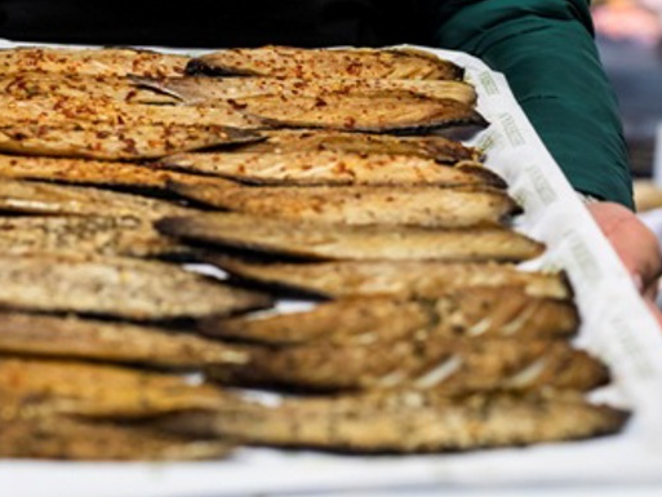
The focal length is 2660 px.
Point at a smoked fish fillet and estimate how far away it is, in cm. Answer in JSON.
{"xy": [407, 422], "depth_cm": 140.0}
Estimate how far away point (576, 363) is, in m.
1.477
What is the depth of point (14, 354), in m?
1.463
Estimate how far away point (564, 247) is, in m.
1.625
